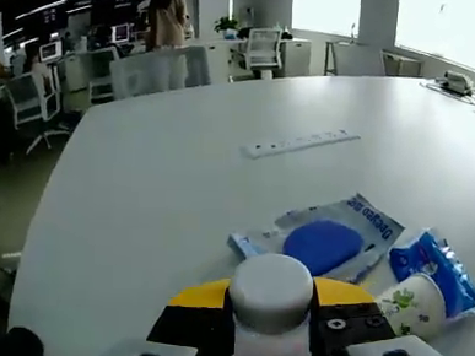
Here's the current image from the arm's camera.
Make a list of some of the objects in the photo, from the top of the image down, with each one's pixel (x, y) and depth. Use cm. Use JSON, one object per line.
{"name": "green potted plant", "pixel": [228, 26], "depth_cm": 326.3}
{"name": "computer monitor", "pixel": [120, 32], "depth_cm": 249.6}
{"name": "office chair", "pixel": [262, 52], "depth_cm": 318.4}
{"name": "office chair", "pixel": [350, 59], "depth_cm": 152.1}
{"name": "office chair", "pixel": [157, 71], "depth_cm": 95.7}
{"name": "office chair", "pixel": [100, 77], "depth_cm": 206.2}
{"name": "white power strip", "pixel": [259, 149], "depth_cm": 54.7}
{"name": "blue oval object", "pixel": [322, 247], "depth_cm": 30.9}
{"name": "paper cup", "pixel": [415, 306], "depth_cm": 18.4}

